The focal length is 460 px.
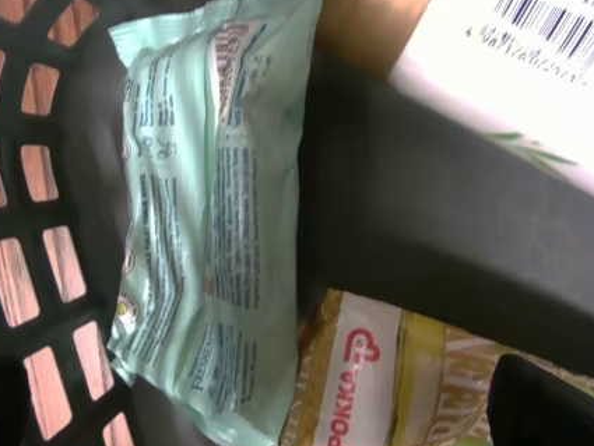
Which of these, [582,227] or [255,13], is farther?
[582,227]

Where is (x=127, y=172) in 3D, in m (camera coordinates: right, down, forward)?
(-0.056, -0.017, 0.146)

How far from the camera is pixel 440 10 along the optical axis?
10.9 centimetres

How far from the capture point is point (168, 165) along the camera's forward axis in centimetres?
13.4

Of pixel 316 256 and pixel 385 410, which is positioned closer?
pixel 385 410

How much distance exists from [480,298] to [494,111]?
0.07 metres

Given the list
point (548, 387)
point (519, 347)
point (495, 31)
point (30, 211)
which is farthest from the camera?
point (519, 347)

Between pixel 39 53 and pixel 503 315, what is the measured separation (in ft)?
0.57

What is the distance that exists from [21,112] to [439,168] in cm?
13.9

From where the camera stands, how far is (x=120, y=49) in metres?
0.15

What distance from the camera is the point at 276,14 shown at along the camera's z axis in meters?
0.12

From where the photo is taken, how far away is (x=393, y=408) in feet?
0.39

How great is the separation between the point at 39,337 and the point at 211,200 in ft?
0.23

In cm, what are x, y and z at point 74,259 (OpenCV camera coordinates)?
(-8.0, 1.3, 15.6)

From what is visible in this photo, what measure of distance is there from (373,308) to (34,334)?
102 mm

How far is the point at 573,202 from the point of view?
0.15 meters

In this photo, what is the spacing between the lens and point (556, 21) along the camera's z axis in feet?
0.35

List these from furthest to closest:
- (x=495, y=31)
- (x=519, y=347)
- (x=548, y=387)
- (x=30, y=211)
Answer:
(x=519, y=347)
(x=30, y=211)
(x=495, y=31)
(x=548, y=387)

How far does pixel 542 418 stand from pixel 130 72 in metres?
0.14

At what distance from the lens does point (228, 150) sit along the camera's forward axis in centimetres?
11.6

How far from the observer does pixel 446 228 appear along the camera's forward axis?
15.9cm

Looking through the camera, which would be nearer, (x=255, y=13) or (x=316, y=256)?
(x=255, y=13)

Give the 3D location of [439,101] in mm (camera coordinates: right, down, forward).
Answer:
(38, -33, 126)
